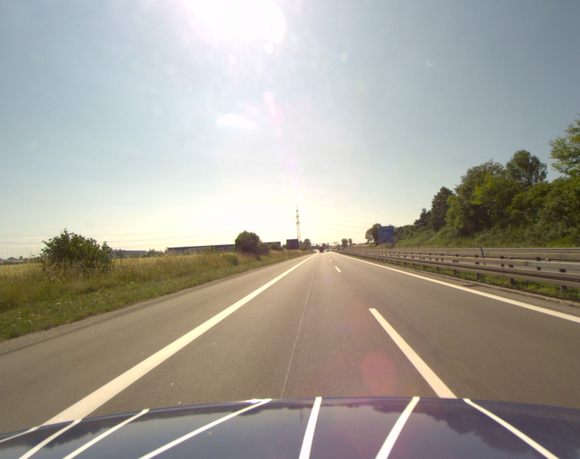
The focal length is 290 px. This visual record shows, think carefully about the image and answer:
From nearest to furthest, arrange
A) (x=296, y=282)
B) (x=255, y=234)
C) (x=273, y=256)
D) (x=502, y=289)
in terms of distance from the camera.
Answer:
(x=502, y=289)
(x=296, y=282)
(x=255, y=234)
(x=273, y=256)

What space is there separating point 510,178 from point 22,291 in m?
51.8

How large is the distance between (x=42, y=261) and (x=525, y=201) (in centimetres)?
4427

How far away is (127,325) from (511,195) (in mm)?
50324

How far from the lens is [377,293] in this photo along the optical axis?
970 centimetres

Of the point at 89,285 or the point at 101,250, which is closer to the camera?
the point at 89,285

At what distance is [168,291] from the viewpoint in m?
12.7

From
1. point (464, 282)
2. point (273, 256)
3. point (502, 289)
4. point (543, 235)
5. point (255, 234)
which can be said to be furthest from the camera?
point (273, 256)

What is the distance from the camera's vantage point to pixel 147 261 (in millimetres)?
18389

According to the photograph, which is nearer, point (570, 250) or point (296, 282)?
point (296, 282)

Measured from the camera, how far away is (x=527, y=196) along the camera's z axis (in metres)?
33.8

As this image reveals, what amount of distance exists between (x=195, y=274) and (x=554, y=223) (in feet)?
118

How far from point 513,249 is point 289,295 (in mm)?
27824

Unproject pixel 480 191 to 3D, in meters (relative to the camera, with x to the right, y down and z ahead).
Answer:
(28.26, -5.53, 40.39)

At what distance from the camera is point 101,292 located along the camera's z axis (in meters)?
11.7

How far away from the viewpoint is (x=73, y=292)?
10694 mm

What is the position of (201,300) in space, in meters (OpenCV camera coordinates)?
(-3.00, 2.51, 10.24)

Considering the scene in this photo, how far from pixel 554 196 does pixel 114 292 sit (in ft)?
136

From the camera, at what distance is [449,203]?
6195cm

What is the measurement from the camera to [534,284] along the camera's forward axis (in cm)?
708

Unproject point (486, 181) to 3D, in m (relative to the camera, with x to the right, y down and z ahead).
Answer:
(29.43, -7.01, 40.67)

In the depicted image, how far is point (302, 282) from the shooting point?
14.4 m

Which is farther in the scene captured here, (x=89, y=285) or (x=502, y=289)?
(x=89, y=285)
